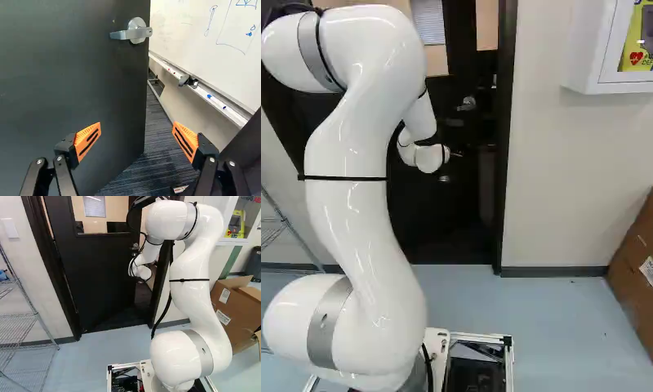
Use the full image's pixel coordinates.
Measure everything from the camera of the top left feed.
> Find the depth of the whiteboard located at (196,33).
65.1 cm
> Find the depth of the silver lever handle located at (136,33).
30.5 cm
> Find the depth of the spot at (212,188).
7.7 cm
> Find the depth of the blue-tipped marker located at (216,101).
53.5 cm
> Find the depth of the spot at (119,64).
39.0 cm
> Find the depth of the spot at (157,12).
120.5 cm
